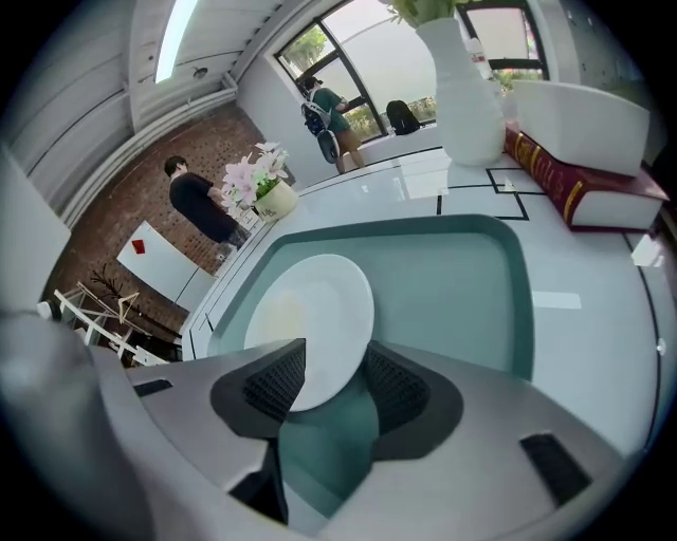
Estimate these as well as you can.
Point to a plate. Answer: (328, 306)
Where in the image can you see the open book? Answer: I'd need a view that shows the open book, and this one doesn't.
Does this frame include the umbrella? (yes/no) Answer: no
